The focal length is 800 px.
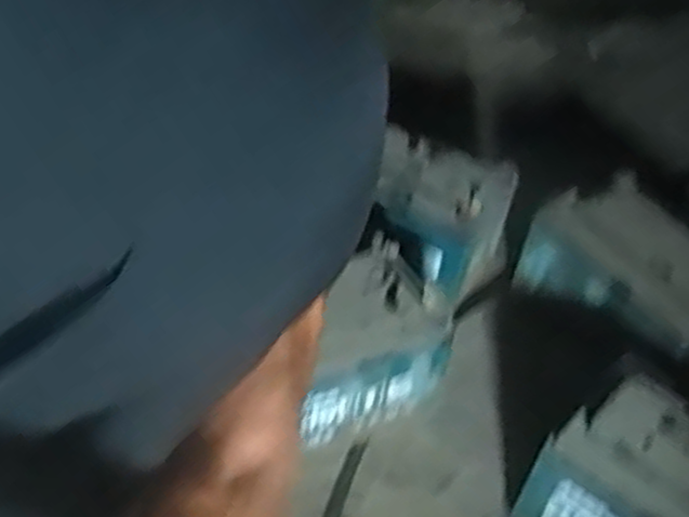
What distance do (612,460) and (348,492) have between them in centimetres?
16.4

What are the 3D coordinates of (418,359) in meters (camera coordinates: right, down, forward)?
(0.047, 0.066, 0.523)

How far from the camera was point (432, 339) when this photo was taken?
0.518 metres

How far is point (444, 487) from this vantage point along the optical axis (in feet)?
1.788

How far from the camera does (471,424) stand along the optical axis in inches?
23.33

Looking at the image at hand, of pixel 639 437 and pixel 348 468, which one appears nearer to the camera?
pixel 639 437

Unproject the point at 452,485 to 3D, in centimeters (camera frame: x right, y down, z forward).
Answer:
(7.2, 15.3, 54.7)

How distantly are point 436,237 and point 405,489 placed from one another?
0.632 feet

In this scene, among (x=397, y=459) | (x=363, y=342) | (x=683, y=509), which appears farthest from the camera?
(x=397, y=459)

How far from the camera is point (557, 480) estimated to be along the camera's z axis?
0.477 m

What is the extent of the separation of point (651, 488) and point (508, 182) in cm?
27.3

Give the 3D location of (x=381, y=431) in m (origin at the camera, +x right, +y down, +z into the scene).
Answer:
(0.025, 0.119, 0.555)

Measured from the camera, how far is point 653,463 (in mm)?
463

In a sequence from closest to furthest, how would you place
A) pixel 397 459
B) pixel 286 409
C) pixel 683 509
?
pixel 286 409, pixel 683 509, pixel 397 459

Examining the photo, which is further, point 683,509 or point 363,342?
point 363,342

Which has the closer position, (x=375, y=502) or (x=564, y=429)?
(x=564, y=429)

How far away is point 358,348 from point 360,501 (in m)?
0.105

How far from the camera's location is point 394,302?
0.519 metres

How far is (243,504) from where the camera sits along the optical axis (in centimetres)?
26.1

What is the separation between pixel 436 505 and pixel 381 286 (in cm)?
14.8

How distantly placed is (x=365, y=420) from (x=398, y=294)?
0.280 feet

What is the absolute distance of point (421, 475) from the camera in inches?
21.55

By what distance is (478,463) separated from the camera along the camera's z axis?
56.4 centimetres
